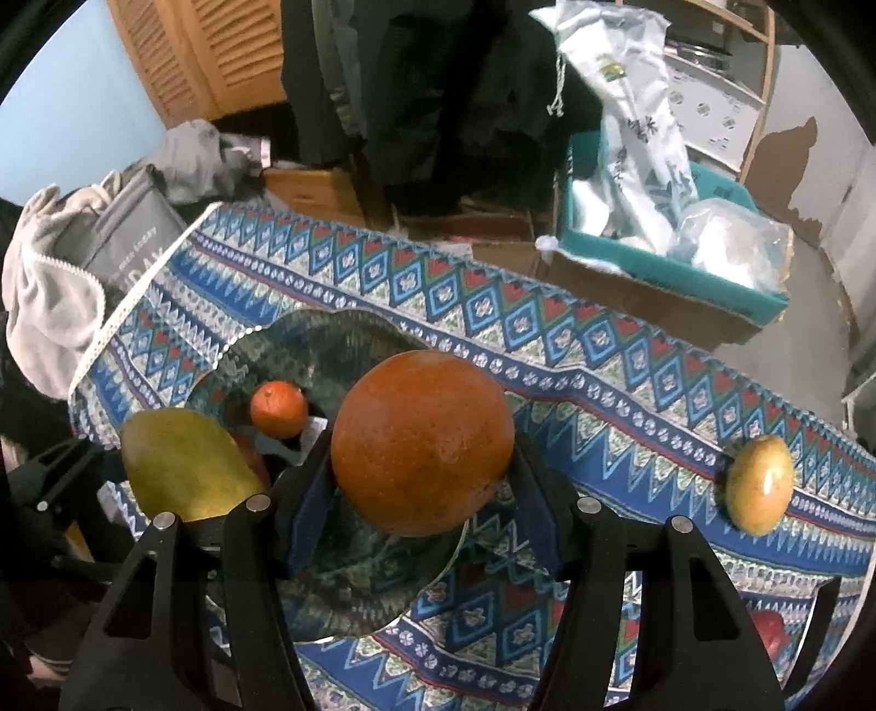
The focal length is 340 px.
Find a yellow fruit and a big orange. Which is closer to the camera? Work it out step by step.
Yellow fruit: pixel (186, 467), depth ≈ 11.3 cm
Big orange: pixel (424, 430), depth ≈ 8.4 cm
Compare the depths: 8.4 < 11.3
Closer to the camera: big orange
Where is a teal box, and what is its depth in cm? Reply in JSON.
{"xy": [664, 272], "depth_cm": 31.0}
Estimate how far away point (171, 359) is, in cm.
32.0
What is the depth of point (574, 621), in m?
0.04
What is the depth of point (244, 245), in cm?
37.5
